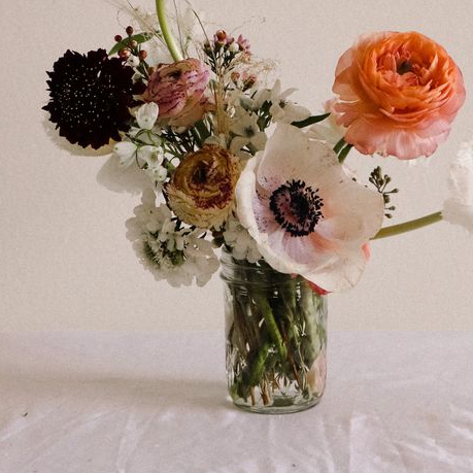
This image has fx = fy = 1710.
The white anemone flower near 307,210 measures 0.12 meters across.
The span of the clear glass jar near 273,339 from edge to edge is 0.08 meters.
The true width of the dark burgundy scabiosa flower near 90,96 is 0.07 meters.
The estimated width of the orange ranunculus flower near 396,94 is 0.10 meters.
The longest side of the clear glass jar near 273,339 is approximately 0.12 meters.
